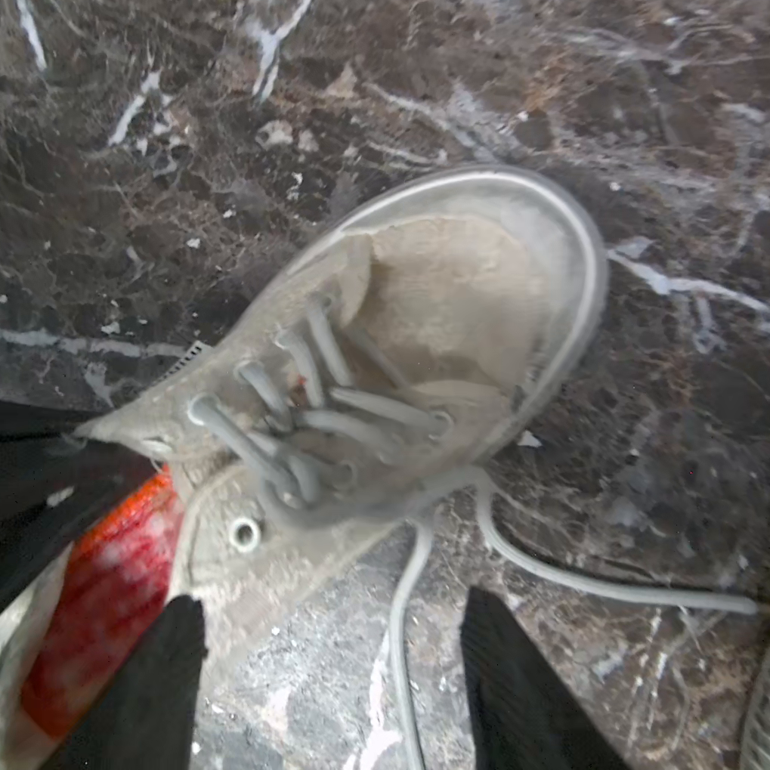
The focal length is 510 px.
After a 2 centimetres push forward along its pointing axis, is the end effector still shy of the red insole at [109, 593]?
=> yes
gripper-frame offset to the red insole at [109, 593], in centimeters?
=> left: 6.5, down: 4.7 and forward: 4.1
